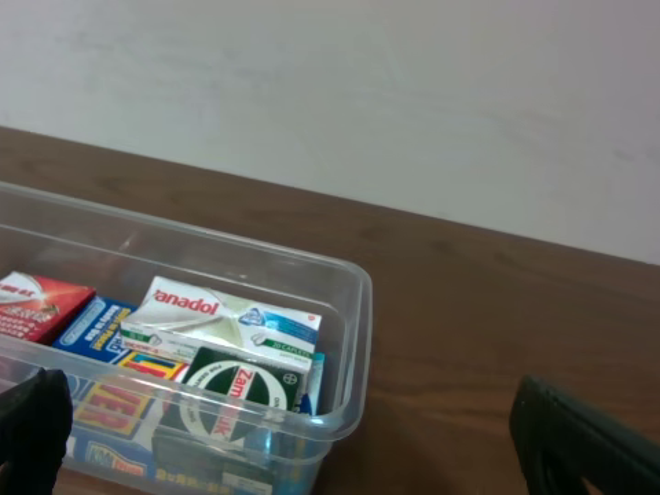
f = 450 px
> With 3 inches more along my pointing direction, would I still be short of the red box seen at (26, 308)? Answer yes or no.
Yes.
> Looking at the gripper, is the container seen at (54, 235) off to its left or its right?
left
> how much left or right till im lined up with the red box
[inches]
left 6.8
